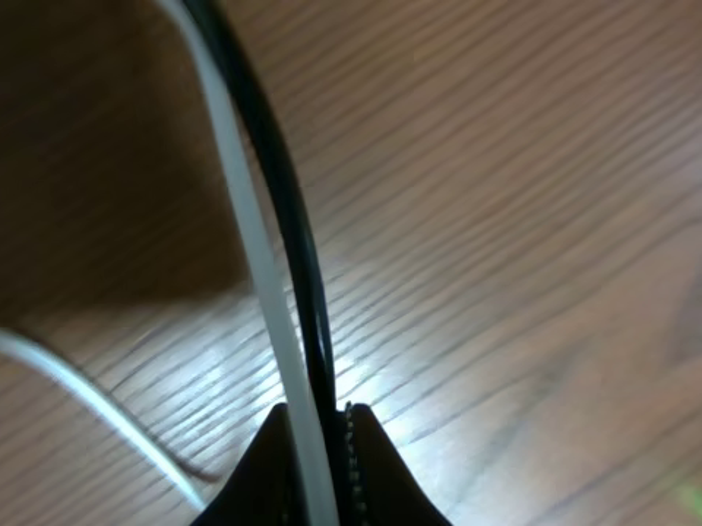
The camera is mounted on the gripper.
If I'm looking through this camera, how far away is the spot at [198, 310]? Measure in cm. 12.0 cm
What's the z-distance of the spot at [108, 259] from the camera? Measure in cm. 11.0 cm
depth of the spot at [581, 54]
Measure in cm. 14.0 cm
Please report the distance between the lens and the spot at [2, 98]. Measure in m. 0.095 m
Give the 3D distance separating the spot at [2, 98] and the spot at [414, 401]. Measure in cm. 13.4 cm
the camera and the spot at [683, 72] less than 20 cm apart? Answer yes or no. yes
